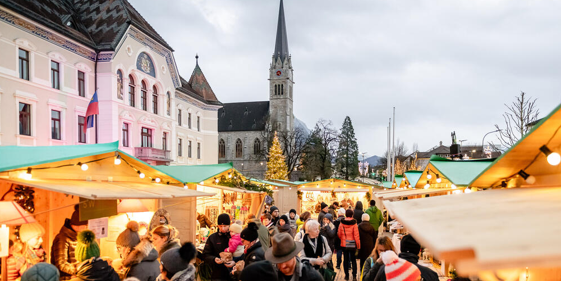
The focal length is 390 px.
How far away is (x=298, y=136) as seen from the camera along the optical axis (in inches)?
2261

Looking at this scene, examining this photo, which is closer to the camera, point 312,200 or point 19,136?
point 19,136

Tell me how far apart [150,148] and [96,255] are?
24.0 meters

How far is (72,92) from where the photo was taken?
71.9 ft

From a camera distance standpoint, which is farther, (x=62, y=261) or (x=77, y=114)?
(x=77, y=114)

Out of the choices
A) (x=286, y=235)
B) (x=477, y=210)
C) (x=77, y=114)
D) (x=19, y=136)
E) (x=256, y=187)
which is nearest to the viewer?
(x=477, y=210)

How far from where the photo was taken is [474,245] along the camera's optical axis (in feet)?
4.72

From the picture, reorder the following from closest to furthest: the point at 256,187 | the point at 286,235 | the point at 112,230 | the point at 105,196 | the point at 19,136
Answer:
the point at 286,235
the point at 105,196
the point at 112,230
the point at 256,187
the point at 19,136

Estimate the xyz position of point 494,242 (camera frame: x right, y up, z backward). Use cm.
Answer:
(83, -39, -148)

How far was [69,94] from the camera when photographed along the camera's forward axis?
71.4 feet

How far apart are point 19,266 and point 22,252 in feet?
0.64

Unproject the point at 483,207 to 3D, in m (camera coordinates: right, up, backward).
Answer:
(1.20, -0.40, -2.26)

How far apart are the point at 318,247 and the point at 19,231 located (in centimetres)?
432

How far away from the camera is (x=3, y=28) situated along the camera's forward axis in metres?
17.8

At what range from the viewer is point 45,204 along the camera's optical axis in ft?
22.0

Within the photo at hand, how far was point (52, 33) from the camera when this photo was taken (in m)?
20.4

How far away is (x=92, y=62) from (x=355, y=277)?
2097 cm

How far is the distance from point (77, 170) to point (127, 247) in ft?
6.41

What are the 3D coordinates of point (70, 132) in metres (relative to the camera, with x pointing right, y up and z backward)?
(-11.72, 0.42, -21.88)

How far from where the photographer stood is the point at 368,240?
8964 millimetres

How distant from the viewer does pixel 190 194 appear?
7056 mm

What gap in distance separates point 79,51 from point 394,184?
1964 cm
